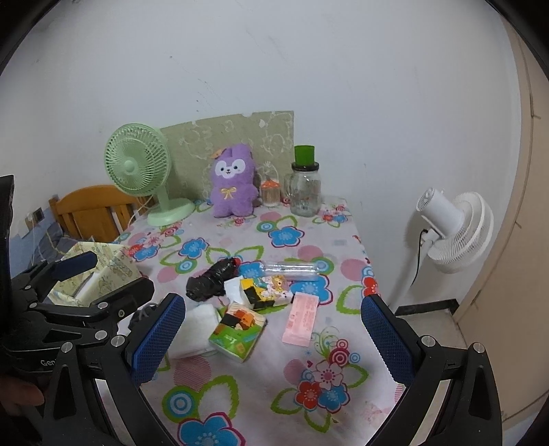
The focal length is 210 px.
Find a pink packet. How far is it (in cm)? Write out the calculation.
Position in the image: (302, 316)
Endpoints: (288, 316), (314, 322)
Size in pixels = √((314 − 288)² + (322 − 316)²) = 27 px
True size ≈ 3.8 cm
Distance from the camera = focal length × true size ÷ size in pixels = 210 × 3.8 ÷ 27 = 29.6 cm
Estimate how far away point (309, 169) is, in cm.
50.1
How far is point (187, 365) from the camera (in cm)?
23.6
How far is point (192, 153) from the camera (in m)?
0.647
